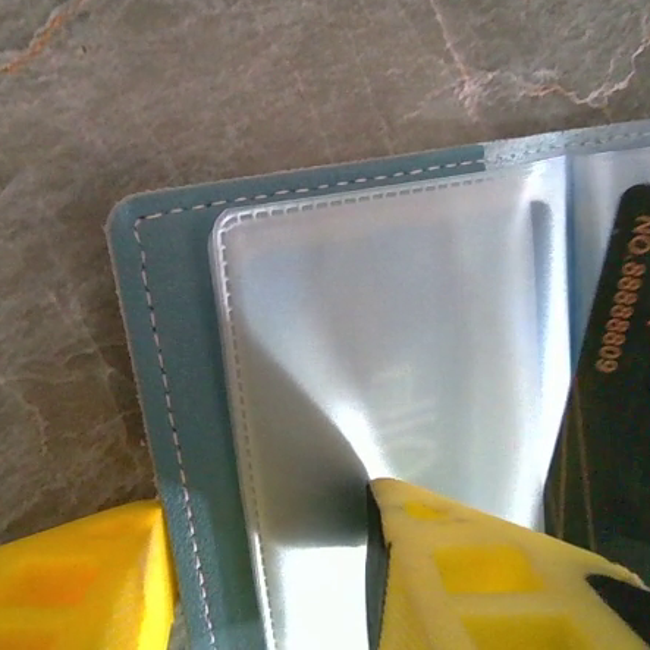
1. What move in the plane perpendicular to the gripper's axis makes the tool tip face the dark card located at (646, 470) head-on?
2.4 in right, 0.2 in up
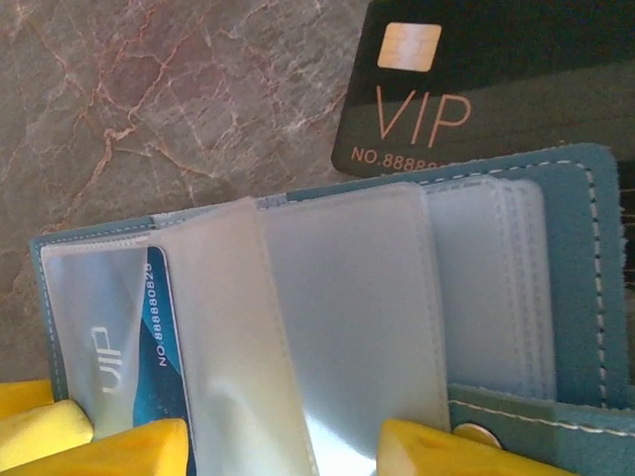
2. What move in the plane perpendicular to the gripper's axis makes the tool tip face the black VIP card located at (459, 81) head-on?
1.3 in right, 2.7 in up
